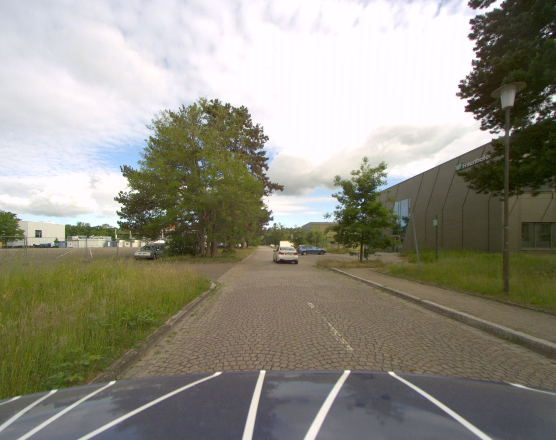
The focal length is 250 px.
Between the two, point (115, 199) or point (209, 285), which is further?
point (115, 199)

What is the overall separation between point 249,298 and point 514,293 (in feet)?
23.4

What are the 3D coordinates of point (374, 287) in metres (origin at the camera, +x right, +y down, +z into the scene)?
(3.63, 2.60, 9.53)

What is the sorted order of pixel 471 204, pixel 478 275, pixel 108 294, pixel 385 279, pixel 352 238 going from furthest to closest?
pixel 471 204
pixel 352 238
pixel 385 279
pixel 478 275
pixel 108 294

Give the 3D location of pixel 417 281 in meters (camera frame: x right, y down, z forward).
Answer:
(5.46, 2.45, 10.03)

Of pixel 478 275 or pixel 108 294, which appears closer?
pixel 108 294

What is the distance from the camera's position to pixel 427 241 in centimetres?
3052

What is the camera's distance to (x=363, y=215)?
18.5 metres

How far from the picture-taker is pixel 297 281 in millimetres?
11020

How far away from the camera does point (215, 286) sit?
33.1ft

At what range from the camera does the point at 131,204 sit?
2514 cm

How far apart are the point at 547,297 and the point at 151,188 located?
962 inches

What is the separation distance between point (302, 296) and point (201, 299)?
3145 millimetres

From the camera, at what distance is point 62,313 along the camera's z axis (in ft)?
11.2

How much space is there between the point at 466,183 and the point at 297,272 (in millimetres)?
9121

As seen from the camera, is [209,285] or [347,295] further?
[209,285]

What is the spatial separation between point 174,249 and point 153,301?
18.0 meters

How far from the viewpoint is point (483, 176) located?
37.9ft

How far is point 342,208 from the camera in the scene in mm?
17371

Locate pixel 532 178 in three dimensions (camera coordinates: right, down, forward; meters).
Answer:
(9.10, -1.44, 9.81)

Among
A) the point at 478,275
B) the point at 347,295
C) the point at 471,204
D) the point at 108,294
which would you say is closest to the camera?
the point at 108,294

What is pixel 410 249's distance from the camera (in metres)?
28.8

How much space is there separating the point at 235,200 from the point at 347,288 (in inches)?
453
